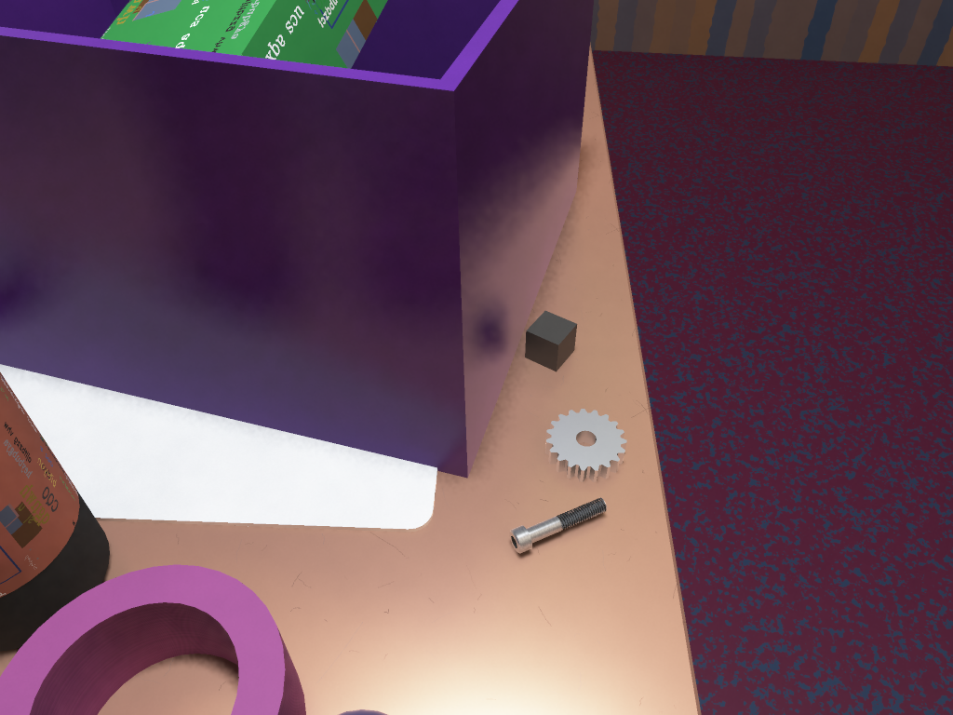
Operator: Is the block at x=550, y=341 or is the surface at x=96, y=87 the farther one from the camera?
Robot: block at x=550, y=341
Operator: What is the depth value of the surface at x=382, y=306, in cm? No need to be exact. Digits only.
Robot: 34
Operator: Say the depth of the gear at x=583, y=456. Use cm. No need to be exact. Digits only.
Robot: 41
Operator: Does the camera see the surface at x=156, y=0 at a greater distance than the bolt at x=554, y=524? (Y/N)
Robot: Y
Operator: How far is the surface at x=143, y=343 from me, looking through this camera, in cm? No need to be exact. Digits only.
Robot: 41
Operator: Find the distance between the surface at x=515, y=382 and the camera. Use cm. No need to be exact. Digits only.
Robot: 46
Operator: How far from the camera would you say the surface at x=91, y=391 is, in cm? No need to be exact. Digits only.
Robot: 46
